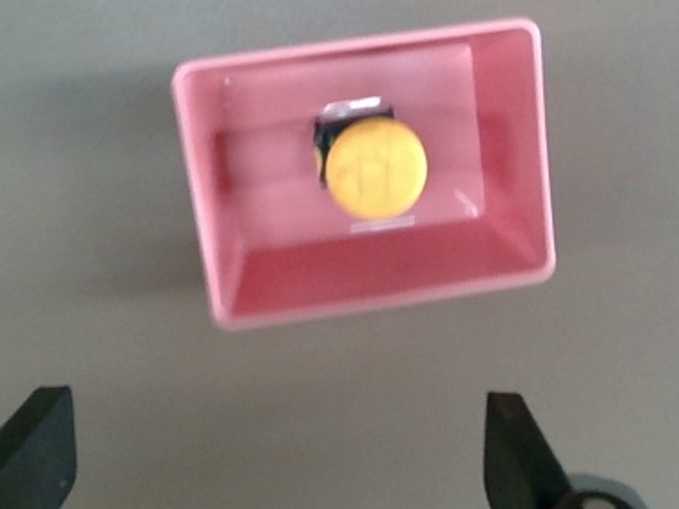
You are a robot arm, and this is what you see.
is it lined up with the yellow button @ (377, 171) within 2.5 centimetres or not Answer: no
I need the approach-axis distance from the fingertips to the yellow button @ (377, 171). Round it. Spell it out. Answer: eleven centimetres
